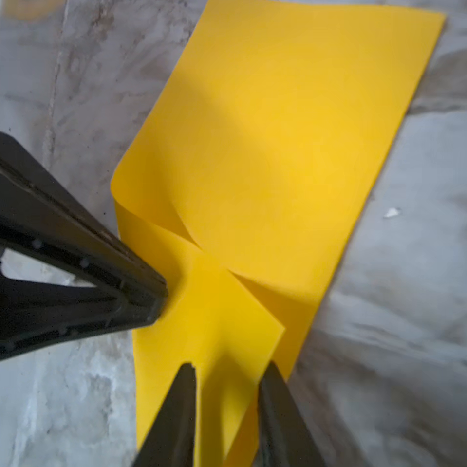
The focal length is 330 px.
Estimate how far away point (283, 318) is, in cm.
10.4
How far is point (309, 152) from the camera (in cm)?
11.4
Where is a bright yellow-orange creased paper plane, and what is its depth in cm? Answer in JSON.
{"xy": [246, 174], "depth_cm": 12.2}
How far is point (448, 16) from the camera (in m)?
0.104
